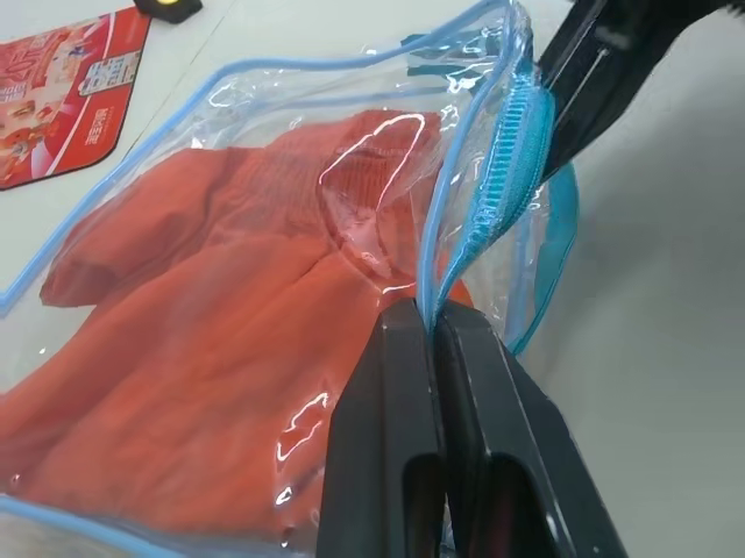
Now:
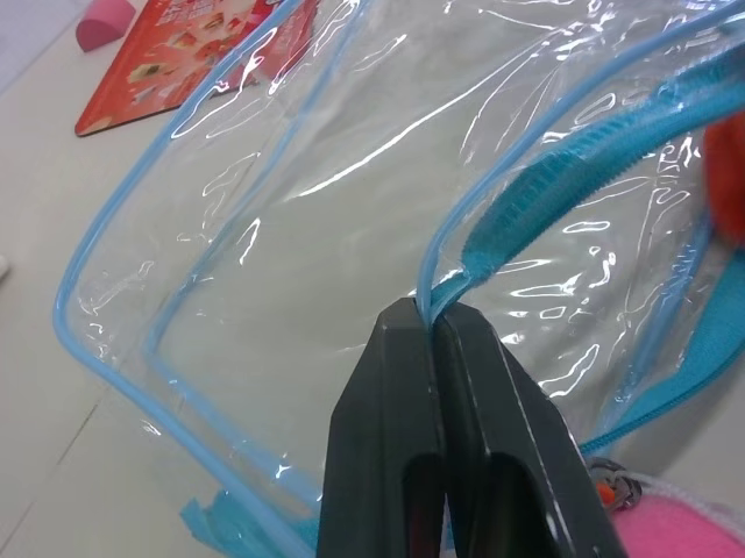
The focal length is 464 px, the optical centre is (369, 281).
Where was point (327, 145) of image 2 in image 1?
hidden
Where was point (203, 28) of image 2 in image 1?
[12, 115]
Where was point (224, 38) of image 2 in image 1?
[34, 127]
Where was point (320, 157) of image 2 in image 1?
hidden
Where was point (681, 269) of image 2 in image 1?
hidden
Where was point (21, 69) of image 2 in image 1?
out of view
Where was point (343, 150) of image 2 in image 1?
hidden
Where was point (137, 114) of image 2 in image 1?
out of view
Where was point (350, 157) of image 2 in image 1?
hidden
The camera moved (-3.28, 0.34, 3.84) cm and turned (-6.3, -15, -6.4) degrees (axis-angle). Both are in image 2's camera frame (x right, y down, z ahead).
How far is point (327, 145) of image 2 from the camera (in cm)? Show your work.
Same point in image 1: hidden, so can't triangulate
Estimated depth ≈ 24.6 cm
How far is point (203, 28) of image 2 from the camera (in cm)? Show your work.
Same point in image 1: (12, 115)
Lens distortion: small
With the camera's turn undone = (12, 115) rotated by (6.3, 15, 6.4) degrees = (185, 54)
Shift in y = 54 − 28 = 26 px
Pixels from centre = 54 − 281 = -227 px
Depth = (focal length × move down − pixels from centre × move ahead) / shift = (464 × 0.34 − (-227) × 3.84) / 26 = (157.76 − (-871.68)) / 26 = 1029.44 / 26 = 39.6 cm
